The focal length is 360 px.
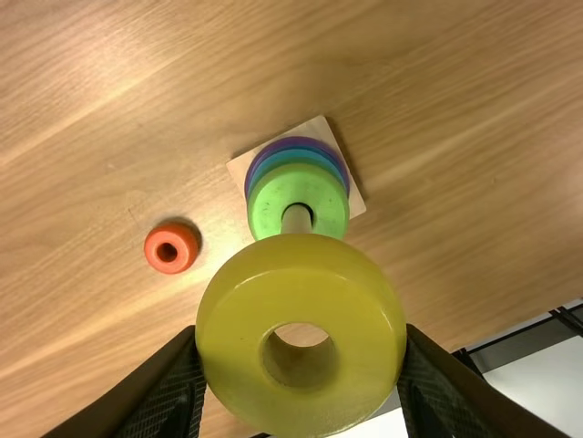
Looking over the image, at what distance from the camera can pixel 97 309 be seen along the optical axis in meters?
0.330

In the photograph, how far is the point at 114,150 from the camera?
293 mm

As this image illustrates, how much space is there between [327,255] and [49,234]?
1.072ft

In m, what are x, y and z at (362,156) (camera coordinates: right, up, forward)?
(0.056, 0.050, 0.294)

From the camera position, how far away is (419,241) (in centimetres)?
31.3

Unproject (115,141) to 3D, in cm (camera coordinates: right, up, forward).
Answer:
(-14.7, 6.2, 29.1)

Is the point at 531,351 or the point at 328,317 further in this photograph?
the point at 531,351

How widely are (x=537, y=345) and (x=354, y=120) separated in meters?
0.292

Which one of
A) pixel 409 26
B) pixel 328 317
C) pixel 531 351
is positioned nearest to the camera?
pixel 328 317

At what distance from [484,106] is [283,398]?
0.288m

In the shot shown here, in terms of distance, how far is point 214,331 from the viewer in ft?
0.246

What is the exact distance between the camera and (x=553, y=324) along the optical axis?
0.361 metres

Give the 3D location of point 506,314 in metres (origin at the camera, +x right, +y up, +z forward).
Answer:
(0.198, -0.091, 0.331)

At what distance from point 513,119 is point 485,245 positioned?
4.29 inches

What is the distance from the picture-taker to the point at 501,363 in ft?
1.161

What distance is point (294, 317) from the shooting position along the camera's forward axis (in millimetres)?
72

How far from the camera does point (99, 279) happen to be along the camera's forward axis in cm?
32.3

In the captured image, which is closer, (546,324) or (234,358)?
(234,358)

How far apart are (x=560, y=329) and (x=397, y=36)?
326 millimetres

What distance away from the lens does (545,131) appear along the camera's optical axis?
28.9 centimetres

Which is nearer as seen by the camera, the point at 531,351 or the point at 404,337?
the point at 404,337

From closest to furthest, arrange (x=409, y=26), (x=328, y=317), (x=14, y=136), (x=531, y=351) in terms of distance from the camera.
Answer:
(x=328, y=317) < (x=409, y=26) < (x=14, y=136) < (x=531, y=351)

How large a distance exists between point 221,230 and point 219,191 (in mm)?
35
